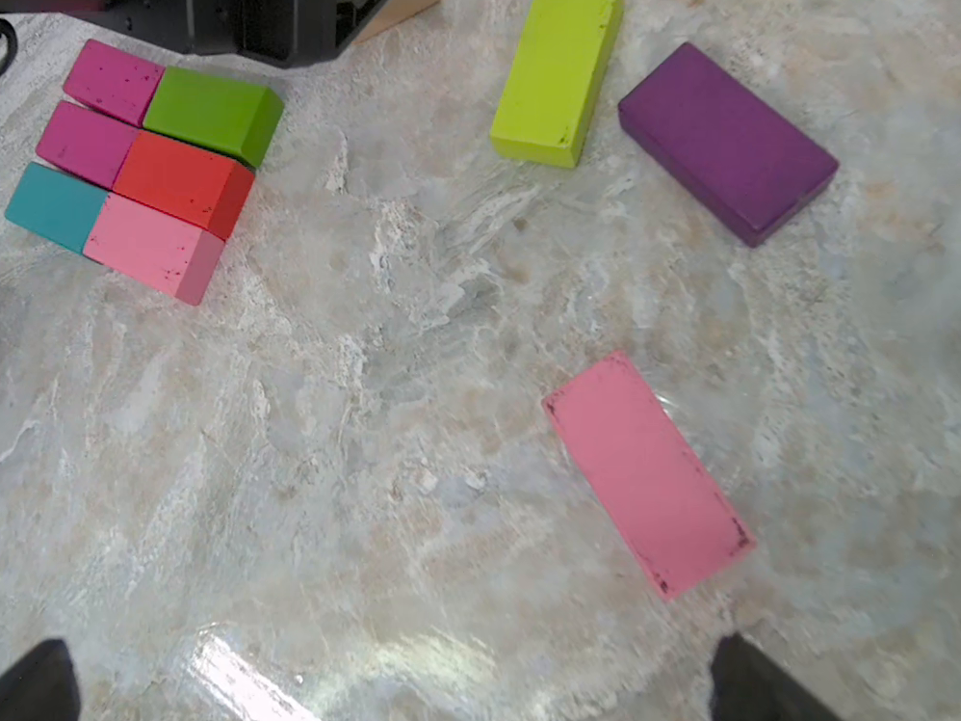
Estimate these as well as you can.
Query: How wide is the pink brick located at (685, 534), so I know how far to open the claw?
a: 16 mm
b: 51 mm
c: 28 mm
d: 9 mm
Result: c
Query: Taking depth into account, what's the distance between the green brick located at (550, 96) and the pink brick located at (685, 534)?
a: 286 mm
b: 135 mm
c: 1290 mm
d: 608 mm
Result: b
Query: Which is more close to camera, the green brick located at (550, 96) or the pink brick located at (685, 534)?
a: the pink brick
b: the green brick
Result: a
